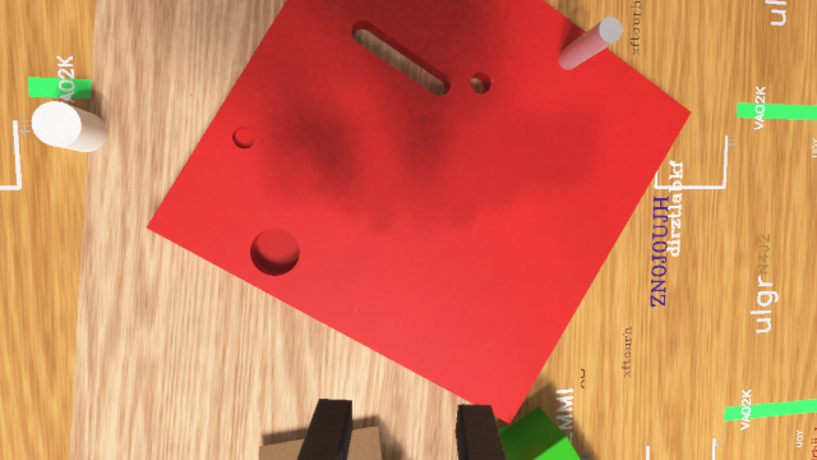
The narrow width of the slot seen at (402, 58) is 1.2 centimetres.
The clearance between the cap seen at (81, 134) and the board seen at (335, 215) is 4.0 centimetres.
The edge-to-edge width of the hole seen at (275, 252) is 2.4 centimetres.
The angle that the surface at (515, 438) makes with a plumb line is 0°.
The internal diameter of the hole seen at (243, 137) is 1.1 centimetres.
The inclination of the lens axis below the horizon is 81°.
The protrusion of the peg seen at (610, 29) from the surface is 3.5 centimetres.
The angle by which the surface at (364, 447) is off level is 46°.
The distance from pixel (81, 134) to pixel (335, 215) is 11.7 centimetres.
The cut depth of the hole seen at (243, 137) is 0.3 centimetres.
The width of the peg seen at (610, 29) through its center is 1.2 centimetres.
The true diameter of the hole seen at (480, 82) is 1.1 centimetres.
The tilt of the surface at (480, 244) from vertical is 90°.
